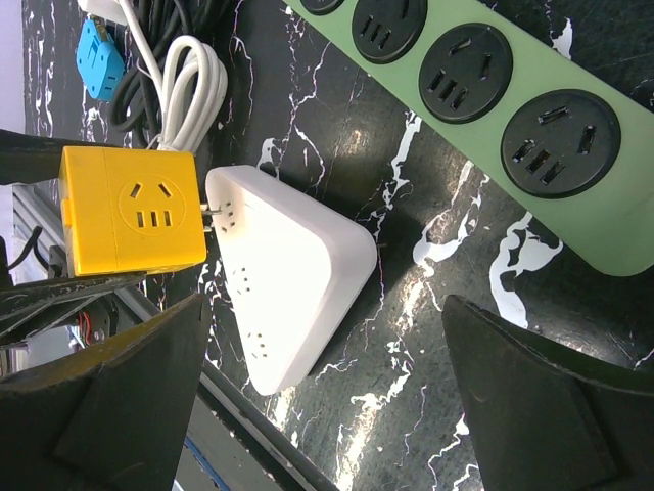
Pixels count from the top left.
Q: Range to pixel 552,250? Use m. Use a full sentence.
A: Pixel 552,250 is at a depth of 0.168 m.
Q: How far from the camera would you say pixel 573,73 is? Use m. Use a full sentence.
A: From the viewpoint of this photo, pixel 573,73 is 0.131 m away.
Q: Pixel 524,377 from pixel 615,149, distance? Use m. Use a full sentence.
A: Going straight from pixel 524,377 to pixel 615,149 covers 0.087 m.
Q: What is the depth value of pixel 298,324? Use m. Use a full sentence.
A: The scene depth at pixel 298,324 is 0.212 m.
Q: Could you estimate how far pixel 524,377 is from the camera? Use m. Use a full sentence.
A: In this image, the depth of pixel 524,377 is roughly 0.086 m.
